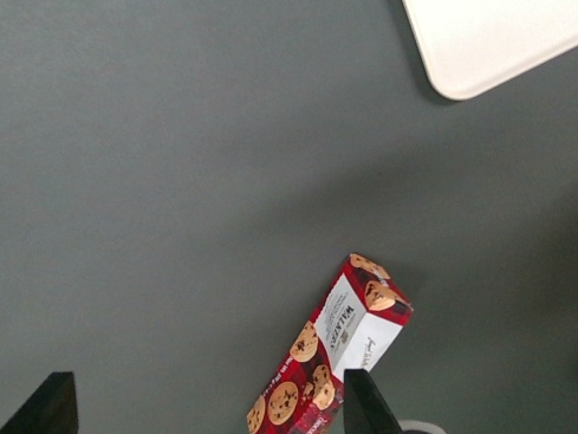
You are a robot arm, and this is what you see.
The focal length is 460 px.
If I want the jaws centered on the tray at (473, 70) vertically in the wrist view, how far up or down do I go?
A) 150 millimetres up
B) 150 millimetres down
A)
What lateral offset separates the box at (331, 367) from the gripper's fingertips?
A) 101 millimetres to the right
B) 101 millimetres to the left
A)
what's the forward distance to the tray from the fingertips along the approach axis
A) 155 millimetres
B) 285 millimetres
B)
how much further forward from the fingertips to the box
A) 357 millimetres
B) 255 millimetres
B)
Should the hand be moved left or right to match up with the tray?
A) left
B) right
B)
